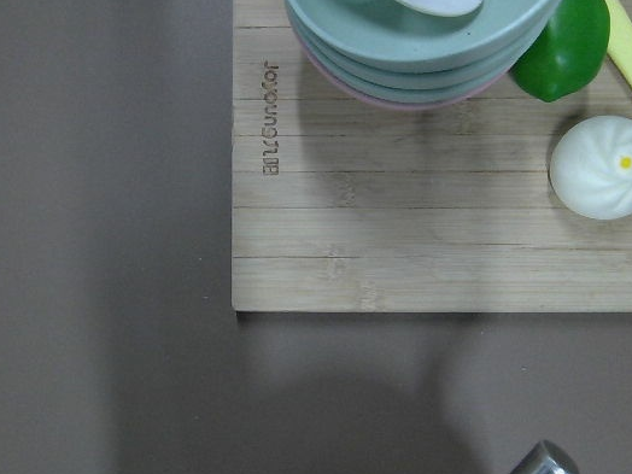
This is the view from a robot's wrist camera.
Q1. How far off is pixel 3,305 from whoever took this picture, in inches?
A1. 14.2 inches

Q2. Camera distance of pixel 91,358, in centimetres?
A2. 35.9 centimetres

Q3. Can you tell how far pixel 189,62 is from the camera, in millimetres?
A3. 361 millimetres

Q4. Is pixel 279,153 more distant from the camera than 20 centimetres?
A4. yes

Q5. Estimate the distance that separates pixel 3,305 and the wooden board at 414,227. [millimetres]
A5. 269 millimetres

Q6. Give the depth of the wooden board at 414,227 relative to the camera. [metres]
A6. 0.346 metres

